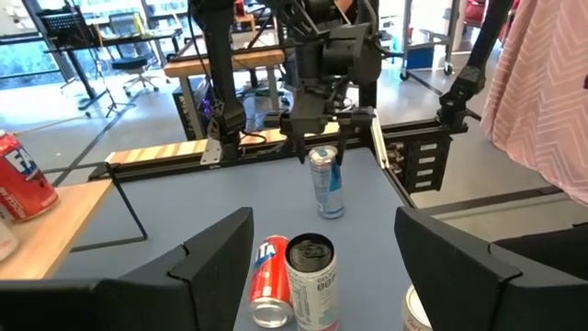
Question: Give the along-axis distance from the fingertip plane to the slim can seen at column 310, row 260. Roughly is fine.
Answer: around 16 centimeters

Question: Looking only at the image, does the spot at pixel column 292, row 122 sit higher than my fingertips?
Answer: yes

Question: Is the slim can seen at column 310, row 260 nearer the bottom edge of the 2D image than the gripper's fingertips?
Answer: yes

